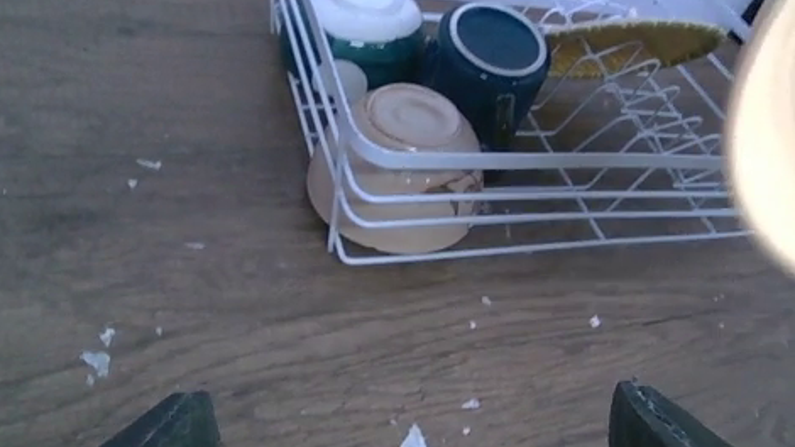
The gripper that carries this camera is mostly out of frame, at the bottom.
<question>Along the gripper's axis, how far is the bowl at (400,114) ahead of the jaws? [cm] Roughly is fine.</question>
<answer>32 cm</answer>
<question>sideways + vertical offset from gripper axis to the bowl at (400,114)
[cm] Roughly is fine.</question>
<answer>1 cm to the left, then 6 cm down</answer>
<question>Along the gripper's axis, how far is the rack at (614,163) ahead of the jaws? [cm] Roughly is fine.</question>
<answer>28 cm</answer>
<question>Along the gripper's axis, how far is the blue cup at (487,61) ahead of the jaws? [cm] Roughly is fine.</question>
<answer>36 cm</answer>
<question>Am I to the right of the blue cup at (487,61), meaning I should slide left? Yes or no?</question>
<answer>no</answer>
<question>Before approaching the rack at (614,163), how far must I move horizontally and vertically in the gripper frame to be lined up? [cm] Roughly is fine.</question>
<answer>12 cm to the right, then 8 cm down</answer>
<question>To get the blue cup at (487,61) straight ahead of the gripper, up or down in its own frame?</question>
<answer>down</answer>
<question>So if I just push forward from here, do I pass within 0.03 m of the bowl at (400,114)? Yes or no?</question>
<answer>no</answer>
